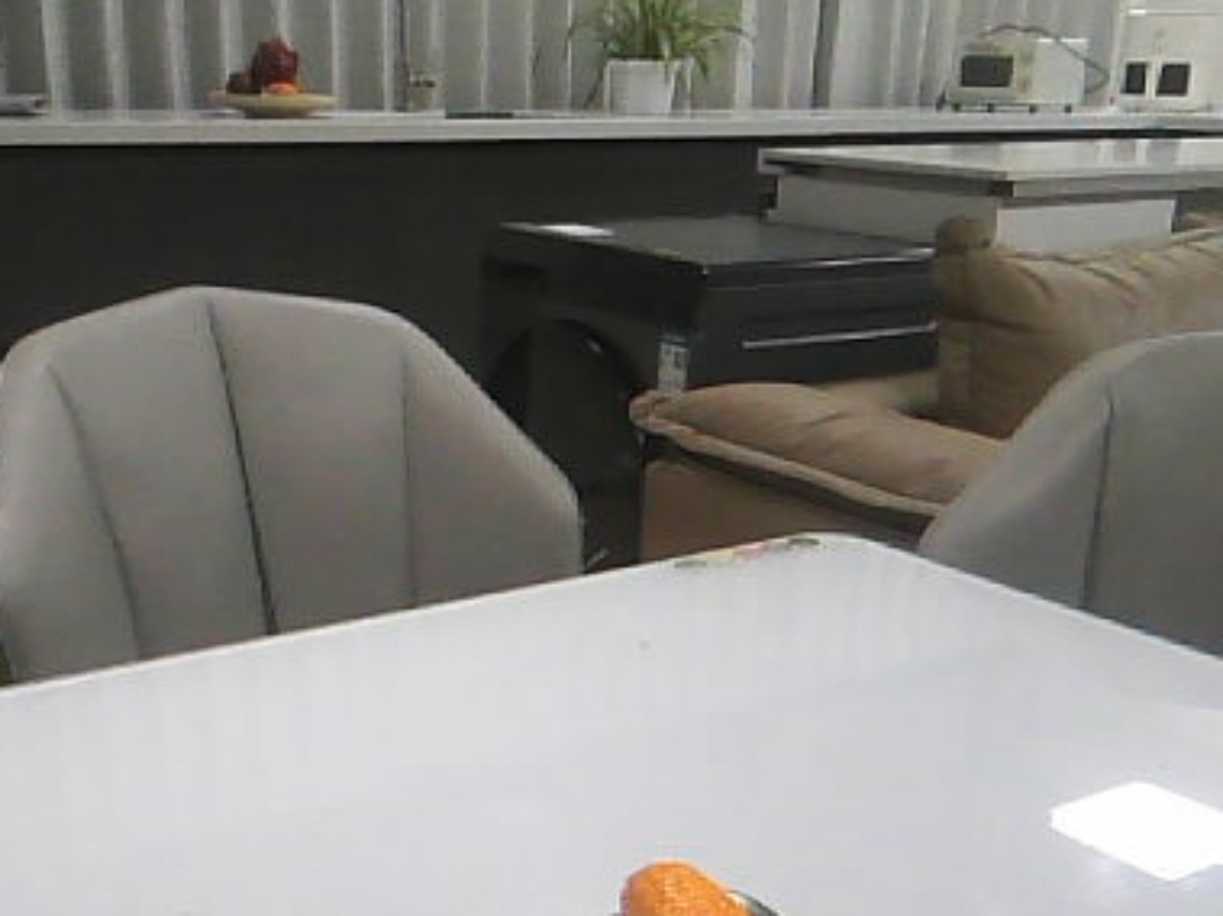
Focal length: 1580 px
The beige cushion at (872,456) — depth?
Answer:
184.3 centimetres
